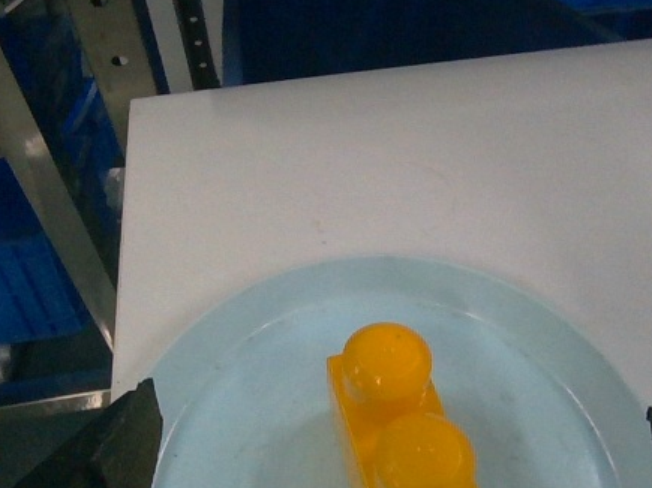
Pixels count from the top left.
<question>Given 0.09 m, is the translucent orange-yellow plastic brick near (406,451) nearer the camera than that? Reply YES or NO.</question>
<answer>NO</answer>
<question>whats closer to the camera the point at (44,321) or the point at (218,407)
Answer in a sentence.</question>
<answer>Weighing the point at (44,321) against the point at (218,407) for camera distance, the nearer is the point at (218,407).</answer>
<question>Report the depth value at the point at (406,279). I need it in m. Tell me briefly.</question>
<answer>The depth of the point at (406,279) is 0.250 m.</answer>
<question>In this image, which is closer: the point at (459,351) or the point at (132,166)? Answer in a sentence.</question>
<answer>Depth-wise, of the point at (459,351) and the point at (132,166), the nearer is the point at (459,351).</answer>
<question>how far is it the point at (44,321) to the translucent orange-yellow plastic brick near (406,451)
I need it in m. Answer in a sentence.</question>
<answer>distance from the point at (44,321) to the translucent orange-yellow plastic brick near (406,451) is roughly 0.769 m</answer>
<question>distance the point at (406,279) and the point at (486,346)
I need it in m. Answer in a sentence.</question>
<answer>A straight line from the point at (406,279) to the point at (486,346) would be 0.042 m long.</answer>
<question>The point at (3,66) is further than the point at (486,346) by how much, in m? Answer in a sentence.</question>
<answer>The point at (3,66) is farther from the camera than the point at (486,346) by 0.217 m.</answer>
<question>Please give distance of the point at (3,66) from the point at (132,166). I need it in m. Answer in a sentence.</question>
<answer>The straight-line distance between the point at (3,66) and the point at (132,166) is 0.195 m.</answer>
